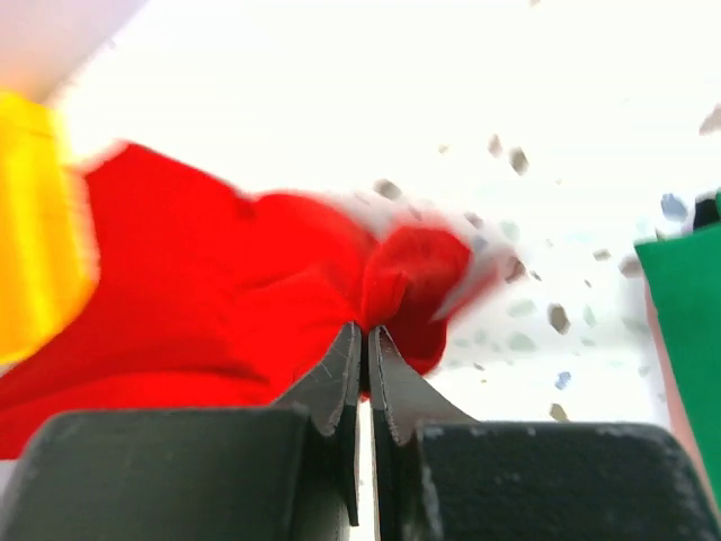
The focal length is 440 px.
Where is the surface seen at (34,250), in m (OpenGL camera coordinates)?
(-0.465, 0.037, -0.607)

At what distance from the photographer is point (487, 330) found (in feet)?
1.163

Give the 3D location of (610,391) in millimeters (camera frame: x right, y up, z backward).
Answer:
(170, -81, -311)

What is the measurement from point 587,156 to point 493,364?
170mm

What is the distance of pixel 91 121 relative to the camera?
2.072 feet

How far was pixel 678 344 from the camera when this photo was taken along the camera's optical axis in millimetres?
216

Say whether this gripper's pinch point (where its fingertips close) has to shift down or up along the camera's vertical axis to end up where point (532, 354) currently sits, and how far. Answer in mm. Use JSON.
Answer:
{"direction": "down", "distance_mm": 41}

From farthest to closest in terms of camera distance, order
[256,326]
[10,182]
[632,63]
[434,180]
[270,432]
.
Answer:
[10,182] → [256,326] → [434,180] → [632,63] → [270,432]

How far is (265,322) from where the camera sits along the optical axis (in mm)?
430

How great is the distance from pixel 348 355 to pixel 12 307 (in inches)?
30.36

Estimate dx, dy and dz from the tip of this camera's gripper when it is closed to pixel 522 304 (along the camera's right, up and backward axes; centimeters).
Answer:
(11.8, -0.3, -19.0)

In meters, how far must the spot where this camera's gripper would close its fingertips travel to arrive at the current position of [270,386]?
0.309

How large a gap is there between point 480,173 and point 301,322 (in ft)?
0.656

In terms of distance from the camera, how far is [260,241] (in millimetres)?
439

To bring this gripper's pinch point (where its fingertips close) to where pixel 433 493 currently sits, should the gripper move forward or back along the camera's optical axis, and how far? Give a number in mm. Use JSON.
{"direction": "back", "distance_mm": 118}

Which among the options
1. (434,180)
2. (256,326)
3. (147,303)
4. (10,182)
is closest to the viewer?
(434,180)

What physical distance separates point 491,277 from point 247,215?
257mm

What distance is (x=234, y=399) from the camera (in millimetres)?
435

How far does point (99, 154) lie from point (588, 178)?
2.076 ft

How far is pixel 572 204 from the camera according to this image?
31.7 centimetres

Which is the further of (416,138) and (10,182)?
(10,182)

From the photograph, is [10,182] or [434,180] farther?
[10,182]

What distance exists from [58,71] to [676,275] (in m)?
0.772

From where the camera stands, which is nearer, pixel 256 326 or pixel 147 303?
pixel 256 326

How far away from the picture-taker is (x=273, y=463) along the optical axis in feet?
0.104

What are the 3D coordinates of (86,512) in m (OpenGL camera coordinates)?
(-0.019, -0.016, -0.029)

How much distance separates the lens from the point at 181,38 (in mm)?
523
